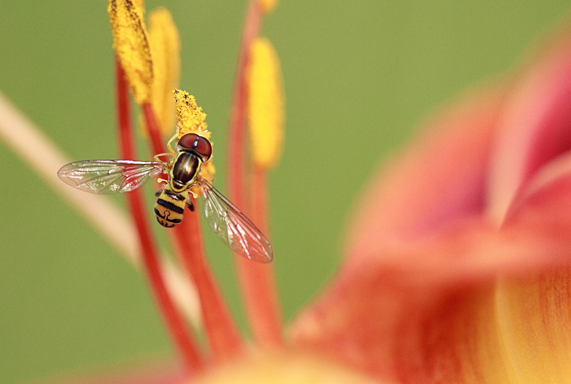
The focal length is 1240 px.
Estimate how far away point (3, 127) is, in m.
0.08
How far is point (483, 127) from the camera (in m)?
0.09
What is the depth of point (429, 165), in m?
0.10
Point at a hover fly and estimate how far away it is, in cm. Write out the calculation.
Position in the image: (176, 191)
Opposite edges: (68, 164), (270, 244)
Apparent span = √((270 − 68)² + (244 − 164)²) = 217 px
Actual span ≈ 1.1 cm
Depth = focal length × actual span / apparent span = 1240 × 1.1 / 217 = 6.3 cm
